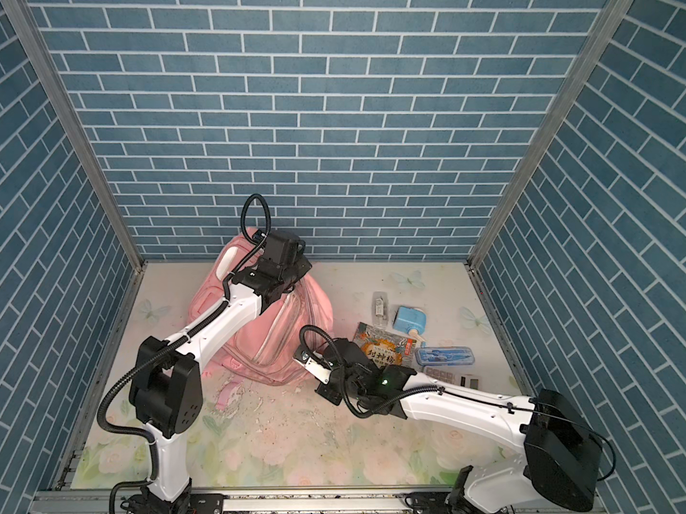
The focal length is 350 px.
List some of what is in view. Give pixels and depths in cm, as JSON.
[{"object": "clear plastic eraser case", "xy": [381, 299], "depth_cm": 111.6}, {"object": "blue pencil sharpener", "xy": [407, 318], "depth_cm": 102.5}]
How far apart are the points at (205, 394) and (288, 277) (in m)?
0.417
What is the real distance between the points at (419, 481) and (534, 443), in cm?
44.9
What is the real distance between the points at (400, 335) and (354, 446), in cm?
35.1
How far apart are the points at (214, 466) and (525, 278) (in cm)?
97.7
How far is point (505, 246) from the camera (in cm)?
111.4
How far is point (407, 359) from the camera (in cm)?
98.8
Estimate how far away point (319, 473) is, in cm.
80.8
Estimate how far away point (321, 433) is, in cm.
86.7
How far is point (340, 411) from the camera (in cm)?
90.2
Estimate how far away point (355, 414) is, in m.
0.633
